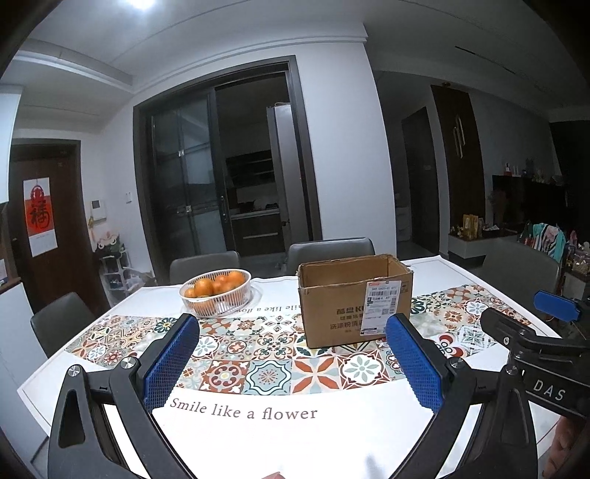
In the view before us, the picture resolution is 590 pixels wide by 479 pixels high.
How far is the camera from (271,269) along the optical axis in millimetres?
3078

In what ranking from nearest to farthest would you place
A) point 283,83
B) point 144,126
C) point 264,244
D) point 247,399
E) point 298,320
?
point 247,399 < point 298,320 < point 144,126 < point 283,83 < point 264,244

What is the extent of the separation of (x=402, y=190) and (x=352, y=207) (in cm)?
243.5

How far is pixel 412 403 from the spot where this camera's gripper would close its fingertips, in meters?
0.320

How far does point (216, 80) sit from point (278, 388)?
2.078 meters

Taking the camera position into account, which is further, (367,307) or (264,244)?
(264,244)

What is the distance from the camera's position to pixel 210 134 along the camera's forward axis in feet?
5.329

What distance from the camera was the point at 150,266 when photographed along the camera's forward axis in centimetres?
185.4

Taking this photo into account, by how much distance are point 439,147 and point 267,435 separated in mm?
3124

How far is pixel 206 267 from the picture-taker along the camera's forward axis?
96.9 centimetres

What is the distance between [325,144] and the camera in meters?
1.517

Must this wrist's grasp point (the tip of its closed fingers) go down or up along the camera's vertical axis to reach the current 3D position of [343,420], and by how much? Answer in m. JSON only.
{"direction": "down", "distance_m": 0.228}

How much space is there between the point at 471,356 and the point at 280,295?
0.602 metres

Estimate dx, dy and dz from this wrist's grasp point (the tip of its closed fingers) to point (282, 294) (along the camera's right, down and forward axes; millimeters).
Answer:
(-33, 113, 632)

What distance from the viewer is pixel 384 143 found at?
1477 mm

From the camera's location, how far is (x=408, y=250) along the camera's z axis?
124.99 inches

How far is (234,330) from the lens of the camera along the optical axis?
57.3cm

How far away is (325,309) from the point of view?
431 millimetres

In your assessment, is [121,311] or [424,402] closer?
[424,402]

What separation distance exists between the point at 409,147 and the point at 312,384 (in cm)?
378.9

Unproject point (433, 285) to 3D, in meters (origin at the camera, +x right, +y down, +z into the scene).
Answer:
(0.457, 0.113, 0.629)

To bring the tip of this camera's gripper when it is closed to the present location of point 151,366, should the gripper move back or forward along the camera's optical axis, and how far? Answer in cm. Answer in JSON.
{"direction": "back", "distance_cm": 6.1}

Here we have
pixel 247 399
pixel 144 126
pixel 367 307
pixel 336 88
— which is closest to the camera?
pixel 247 399

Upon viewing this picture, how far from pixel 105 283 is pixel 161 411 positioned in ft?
7.105

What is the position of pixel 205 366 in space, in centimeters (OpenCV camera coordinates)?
(-19.4, 25.8, 43.3)

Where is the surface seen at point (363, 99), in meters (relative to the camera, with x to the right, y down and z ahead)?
(0.547, -1.156, 1.392)

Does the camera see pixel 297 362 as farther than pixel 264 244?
No
